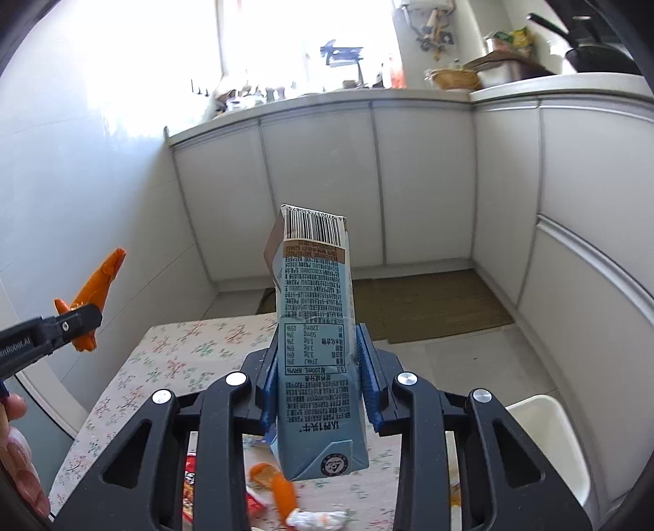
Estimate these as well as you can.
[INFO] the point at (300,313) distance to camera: 3.8 inches
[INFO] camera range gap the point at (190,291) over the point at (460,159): 7.1 inches
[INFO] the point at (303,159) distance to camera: 32.8 inches
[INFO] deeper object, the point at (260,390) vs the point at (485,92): the point at (485,92)
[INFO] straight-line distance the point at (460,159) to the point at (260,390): 39.0 inches
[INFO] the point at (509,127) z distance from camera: 19.8 inches
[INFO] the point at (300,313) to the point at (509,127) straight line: 32.5 inches
